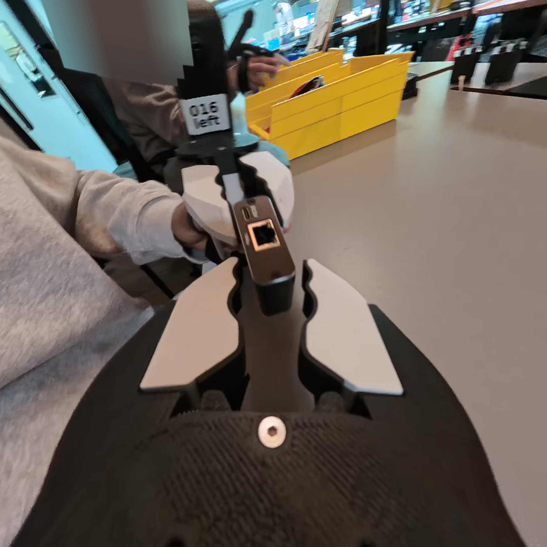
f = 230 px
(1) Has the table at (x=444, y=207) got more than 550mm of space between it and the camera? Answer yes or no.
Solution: no
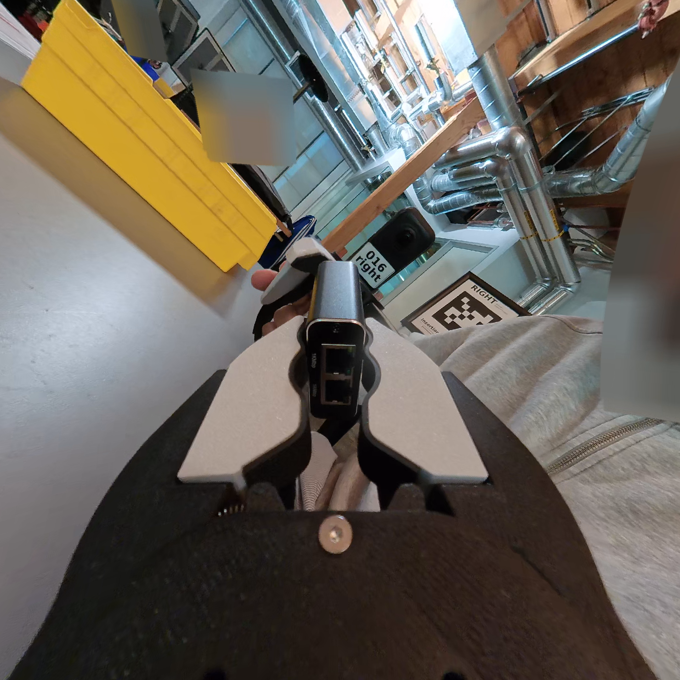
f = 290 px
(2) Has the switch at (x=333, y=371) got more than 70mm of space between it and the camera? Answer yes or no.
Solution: yes
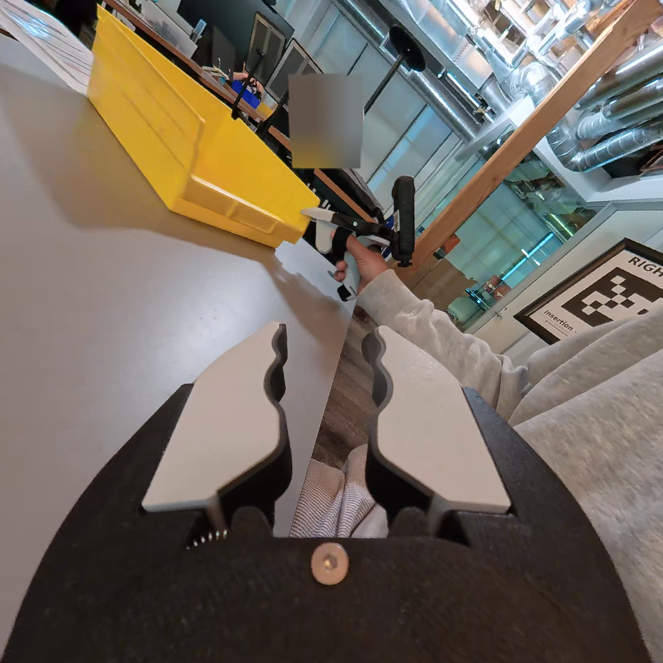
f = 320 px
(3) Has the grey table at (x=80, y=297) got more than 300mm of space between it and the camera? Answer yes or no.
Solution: no
